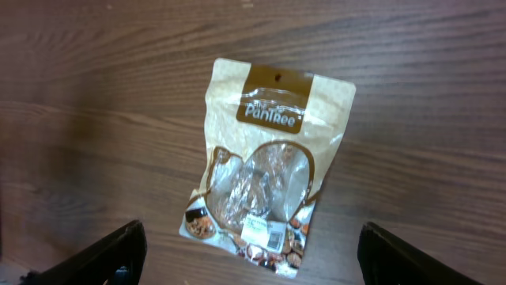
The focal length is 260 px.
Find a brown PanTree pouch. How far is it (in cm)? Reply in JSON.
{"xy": [277, 115], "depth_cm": 27.1}
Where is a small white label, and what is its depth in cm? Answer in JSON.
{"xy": [262, 233], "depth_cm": 29.2}
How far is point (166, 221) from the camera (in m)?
0.384
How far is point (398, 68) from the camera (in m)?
0.244
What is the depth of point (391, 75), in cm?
24.7
